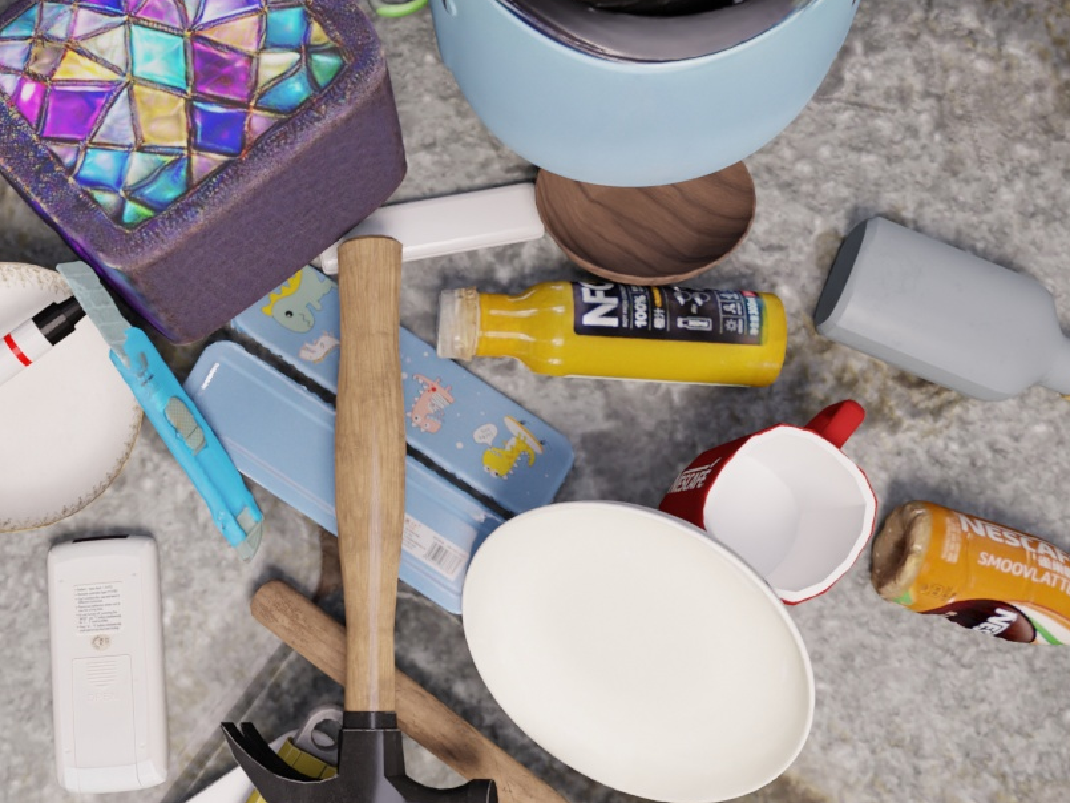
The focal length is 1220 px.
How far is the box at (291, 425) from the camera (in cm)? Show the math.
Opposite edges: (241, 312), (533, 509)
Actual size ≈ 19.5 cm
Size in the image = √((533 − 241)² + (509 − 312)²) = 352 px
Depth = focal length × actual size / size in the image = 1220 × 19.5 / 352 = 67.6 cm
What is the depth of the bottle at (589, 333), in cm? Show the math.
Opposite edges: (438, 320), (786, 340)
Actual size ≈ 19.3 cm
Size in the image = √((786 − 438)² + (340 − 320)²) = 349 px
Depth = focal length × actual size / size in the image = 1220 × 19.3 / 349 = 67.5 cm
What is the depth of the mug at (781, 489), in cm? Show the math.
Opposite edges: (856, 401), (740, 557)
Actual size ≈ 10.2 cm
Size in the image = √((856 − 740)² + (557 − 401)²) = 194 px
Depth = focal length × actual size / size in the image = 1220 × 10.2 / 194 = 64.1 cm
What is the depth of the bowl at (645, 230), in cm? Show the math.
Opposite edges: (539, 216), (756, 209)
Actual size ≈ 12.1 cm
Size in the image = √((756 − 539)² + (216 − 209)²) = 217 px
Depth = focal length × actual size / size in the image = 1220 × 12.1 / 217 = 68.0 cm
